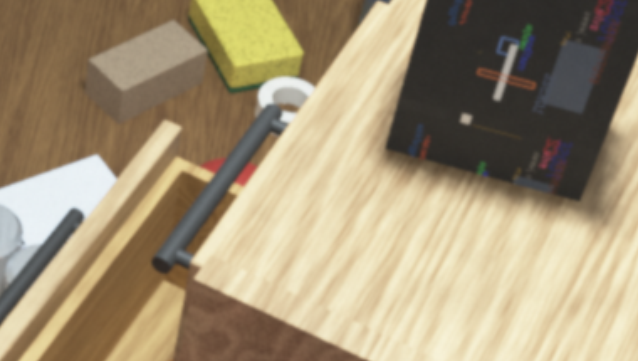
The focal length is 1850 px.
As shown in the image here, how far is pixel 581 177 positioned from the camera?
85.6cm

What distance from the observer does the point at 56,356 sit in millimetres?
1018

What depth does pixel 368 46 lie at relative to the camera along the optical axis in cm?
92.0

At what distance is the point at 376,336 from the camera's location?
78.9 cm

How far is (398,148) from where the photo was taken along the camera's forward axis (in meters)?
0.87

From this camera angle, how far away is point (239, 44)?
5.073 feet

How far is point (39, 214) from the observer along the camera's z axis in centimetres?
140.9

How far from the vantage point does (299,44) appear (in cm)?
161.2

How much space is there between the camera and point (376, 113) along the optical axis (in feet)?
2.91
